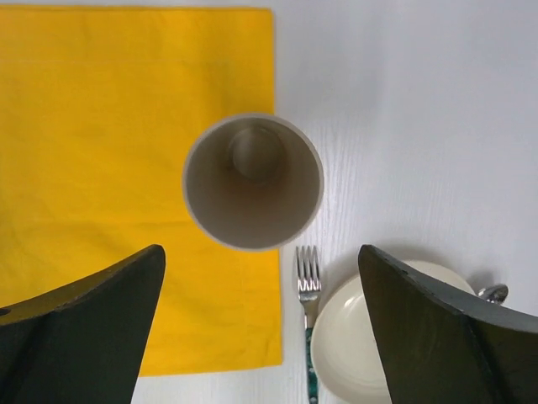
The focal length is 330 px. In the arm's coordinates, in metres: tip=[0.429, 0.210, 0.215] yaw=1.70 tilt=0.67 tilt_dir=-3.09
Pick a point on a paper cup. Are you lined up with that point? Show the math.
Paper cup: pixel (253, 172)
Where the gripper would land if it went straight down: (251, 191)
Gap right in the picture ≈ 0.002 m
Gap up in the picture ≈ 0.015 m
Picture right, in the arm's axes = (cos(yaw), sin(yaw)) = (cos(1.70), sin(1.70)) = (-0.129, 0.992)
Picture up, in the arm's axes = (-sin(yaw), cos(yaw)) = (-0.992, -0.129)
Move = gap right × picture right + gap up × picture up = 0.002 × (-0.129, 0.992) + 0.015 × (-0.992, -0.129) = (-0.015, 0.000) m
Target = tip + move = (0.429, 0.210) + (-0.015, 0.000) = (0.414, 0.210) m
Distance to move = √((-0.015)² + 0.000²) = 0.015 m
Lined up (within 0.02 m)? 0.015 < 0.02, so yes
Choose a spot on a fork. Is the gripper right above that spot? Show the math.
Fork: pixel (308, 281)
Where the gripper would land if it went straight down: (251, 191)
Gap right in the picture ≈ 0.064 m
Gap up in the picture ≈ -0.107 m
Picture right, in the arm's axes = (cos(yaw), sin(yaw)) = (cos(1.70), sin(1.70)) = (-0.129, 0.992)
Picture up, in the arm's axes = (-sin(yaw), cos(yaw)) = (-0.992, -0.129)
Move = gap right × picture right + gap up × picture up = 0.064 × (-0.129, 0.992) + (-0.107) × (-0.992, -0.129) = (0.098, 0.077) m
Target = tip + move = (0.429, 0.210) + (0.098, 0.077) = (0.527, 0.287) m
Distance to move = √(0.098² + 0.077²) = 0.125 m
Lined up (within 0.02 m)? 0.125 ≥ 0.02, so no
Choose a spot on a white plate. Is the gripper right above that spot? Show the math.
White plate: pixel (346, 361)
Where the gripper would land if it went straight down: (251, 191)
Gap right in the picture ≈ 0.117 m
Gap up in the picture ≈ -0.219 m
Picture right, in the arm's axes = (cos(yaw), sin(yaw)) = (cos(1.70), sin(1.70)) = (-0.129, 0.992)
Picture up, in the arm's axes = (-sin(yaw), cos(yaw)) = (-0.992, -0.129)
Move = gap right × picture right + gap up × picture up = 0.117 × (-0.129, 0.992) + (-0.219) × (-0.992, -0.129) = (0.202, 0.144) m
Target = tip + move = (0.429, 0.210) + (0.202, 0.144) = (0.631, 0.354) m
Distance to move = √(0.202² + 0.144²) = 0.248 m
Lined up (within 0.02 m)? 0.248 ≥ 0.02, so no
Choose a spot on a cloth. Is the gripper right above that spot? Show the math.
Cloth: pixel (111, 90)
Where the gripper would land if it went straight down: (251, 191)
Gap right in the picture ≈ -0.127 m
Gap up in the picture ≈ 0.090 m
Picture right, in the arm's axes = (cos(yaw), sin(yaw)) = (cos(1.70), sin(1.70)) = (-0.129, 0.992)
Picture up, in the arm's axes = (-sin(yaw), cos(yaw)) = (-0.992, -0.129)
Move = gap right × picture right + gap up × picture up = -0.127 × (-0.129, 0.992) + 0.090 × (-0.992, -0.129) = (-0.073, -0.138) m
Target = tip + move = (0.429, 0.210) + (-0.073, -0.138) = (0.356, 0.072) m
Distance to move = √((-0.073)² + (-0.138)²) = 0.156 m
Lined up (within 0.02 m)? 0.156 ≥ 0.02, so no
